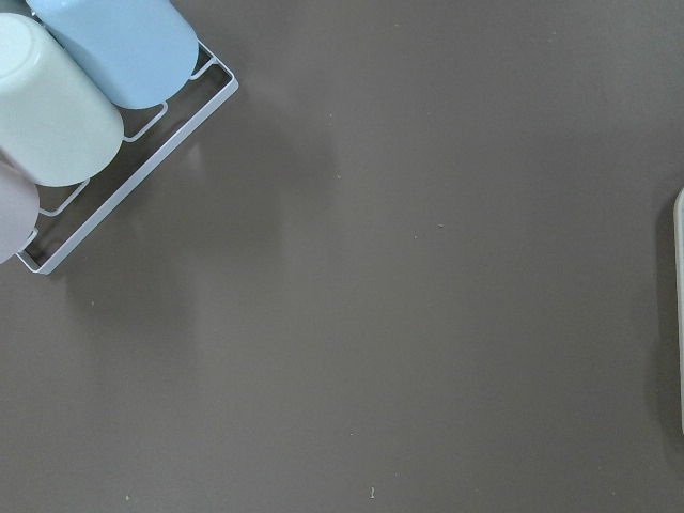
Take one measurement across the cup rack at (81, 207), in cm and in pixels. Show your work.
True size ~ 23.1 cm
Opposite edges: (18, 257), (218, 60)
Apparent size = sqrt((218 - 18)**2 + (257 - 60)**2) = 281 px
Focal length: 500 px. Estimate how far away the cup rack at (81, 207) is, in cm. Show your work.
Depth = focal length * true size / apparent size = 500 * 23.1 / 281 = 41.1 cm
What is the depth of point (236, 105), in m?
0.42
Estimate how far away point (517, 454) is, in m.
0.36
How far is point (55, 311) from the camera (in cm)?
40.4
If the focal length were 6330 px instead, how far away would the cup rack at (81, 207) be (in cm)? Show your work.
Depth = focal length * true size / apparent size = 6330 * 23.1 / 281 = 520.4 cm
